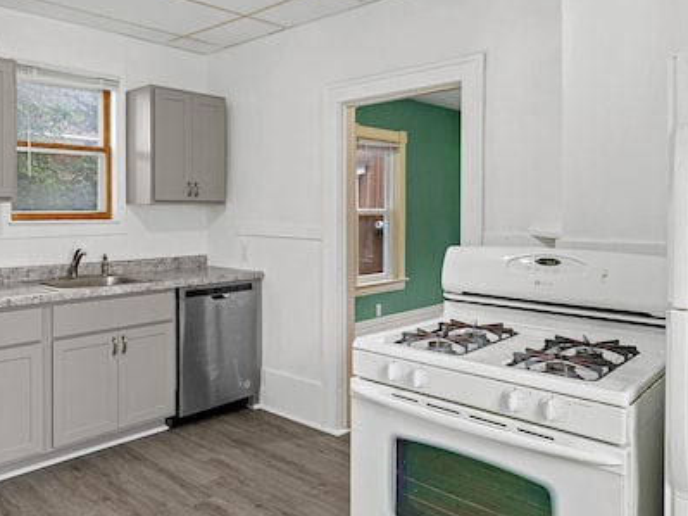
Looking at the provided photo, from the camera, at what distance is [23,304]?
3.04m

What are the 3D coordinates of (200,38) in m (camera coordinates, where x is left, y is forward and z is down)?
(1.00, 4.30, -1.53)

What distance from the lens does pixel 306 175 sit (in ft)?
13.4

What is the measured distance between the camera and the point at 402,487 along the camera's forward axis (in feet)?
6.75

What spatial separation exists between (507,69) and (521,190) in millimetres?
592

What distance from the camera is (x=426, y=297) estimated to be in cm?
672

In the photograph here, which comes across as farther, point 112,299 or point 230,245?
point 230,245

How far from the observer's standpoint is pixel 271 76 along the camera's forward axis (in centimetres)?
429

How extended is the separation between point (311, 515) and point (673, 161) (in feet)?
7.01

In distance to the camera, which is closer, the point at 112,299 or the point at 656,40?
the point at 656,40

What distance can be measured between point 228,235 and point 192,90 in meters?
1.13

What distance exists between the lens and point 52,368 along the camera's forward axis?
3.21 meters

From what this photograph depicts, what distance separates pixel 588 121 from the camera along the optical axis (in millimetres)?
2650

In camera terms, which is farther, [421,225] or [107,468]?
[421,225]

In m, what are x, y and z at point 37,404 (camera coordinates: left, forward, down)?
(1.62, 3.14, 0.77)

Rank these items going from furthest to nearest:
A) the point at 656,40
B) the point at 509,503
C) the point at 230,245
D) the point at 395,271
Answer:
1. the point at 395,271
2. the point at 230,245
3. the point at 656,40
4. the point at 509,503

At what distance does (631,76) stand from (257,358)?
9.35 feet

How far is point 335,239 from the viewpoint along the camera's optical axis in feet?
13.1

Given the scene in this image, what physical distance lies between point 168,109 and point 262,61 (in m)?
0.75

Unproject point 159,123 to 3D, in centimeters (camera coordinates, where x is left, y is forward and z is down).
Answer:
(123, 407, -90)

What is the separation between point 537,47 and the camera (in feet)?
10.1

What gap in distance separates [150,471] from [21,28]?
2.72 m

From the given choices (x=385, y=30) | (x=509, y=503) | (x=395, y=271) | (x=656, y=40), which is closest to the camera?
(x=509, y=503)
